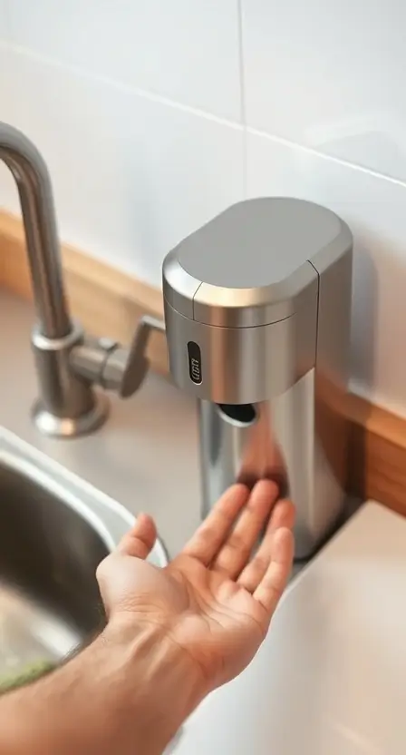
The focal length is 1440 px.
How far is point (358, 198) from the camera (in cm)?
84.7
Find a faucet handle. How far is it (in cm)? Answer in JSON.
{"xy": [117, 359], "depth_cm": 97.8}
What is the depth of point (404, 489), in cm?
91.5
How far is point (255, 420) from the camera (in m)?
0.852
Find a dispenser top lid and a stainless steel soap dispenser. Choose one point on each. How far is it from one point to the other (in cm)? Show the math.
Dispenser top lid: pixel (254, 261), depth ≈ 79.7 cm
Stainless steel soap dispenser: pixel (266, 350), depth ≈ 79.1 cm
Gap across the image ≈ 5.0 cm
Depth gap = 79.7 - 79.1 = 0.6 cm
Distance = √(gap across the image² + depth gap²) = √(5.0² + 0.6²) = 5.0 cm
